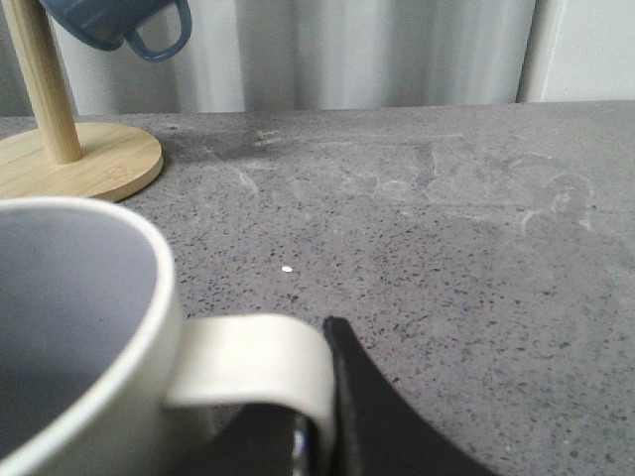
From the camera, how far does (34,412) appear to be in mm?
113

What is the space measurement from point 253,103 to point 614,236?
1.108ft

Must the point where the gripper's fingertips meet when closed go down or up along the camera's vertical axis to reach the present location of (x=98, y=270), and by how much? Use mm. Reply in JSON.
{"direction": "up", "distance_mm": 23}

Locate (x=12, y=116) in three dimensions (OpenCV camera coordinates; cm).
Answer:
(-27.7, -9.9, 43.8)

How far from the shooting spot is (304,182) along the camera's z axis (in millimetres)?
332

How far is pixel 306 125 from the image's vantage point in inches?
16.94

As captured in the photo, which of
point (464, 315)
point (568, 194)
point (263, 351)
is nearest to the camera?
point (263, 351)

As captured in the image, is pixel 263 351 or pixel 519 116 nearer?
pixel 263 351

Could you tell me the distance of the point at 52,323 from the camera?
108 millimetres

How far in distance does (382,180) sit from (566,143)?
0.16 m

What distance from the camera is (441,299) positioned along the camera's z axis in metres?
0.22

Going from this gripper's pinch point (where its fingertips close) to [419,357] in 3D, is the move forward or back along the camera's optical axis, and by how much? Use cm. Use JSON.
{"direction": "forward", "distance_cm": 7.6}

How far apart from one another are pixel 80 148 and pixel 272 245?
16.6cm

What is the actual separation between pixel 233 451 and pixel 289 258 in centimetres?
18.9

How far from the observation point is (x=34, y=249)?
101 millimetres

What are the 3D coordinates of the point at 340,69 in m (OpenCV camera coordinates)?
(0.019, -0.154, 0.474)

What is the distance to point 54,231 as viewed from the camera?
99mm

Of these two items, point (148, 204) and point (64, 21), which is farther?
point (148, 204)

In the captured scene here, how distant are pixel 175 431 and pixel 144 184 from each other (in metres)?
0.27

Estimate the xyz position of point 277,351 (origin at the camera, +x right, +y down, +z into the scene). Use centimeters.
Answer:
(-0.7, 2.0, 8.0)

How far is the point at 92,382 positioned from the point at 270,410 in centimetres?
6.0

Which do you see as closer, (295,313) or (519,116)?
(295,313)

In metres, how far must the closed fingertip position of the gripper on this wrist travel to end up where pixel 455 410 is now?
0.08

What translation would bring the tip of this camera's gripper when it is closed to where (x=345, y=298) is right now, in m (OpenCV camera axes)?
(0.011, 0.001, 0.109)

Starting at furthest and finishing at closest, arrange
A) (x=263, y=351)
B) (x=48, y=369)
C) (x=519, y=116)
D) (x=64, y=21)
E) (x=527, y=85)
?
1. (x=527, y=85)
2. (x=519, y=116)
3. (x=64, y=21)
4. (x=48, y=369)
5. (x=263, y=351)

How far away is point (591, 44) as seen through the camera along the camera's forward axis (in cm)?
44.1

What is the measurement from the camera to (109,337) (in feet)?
0.36
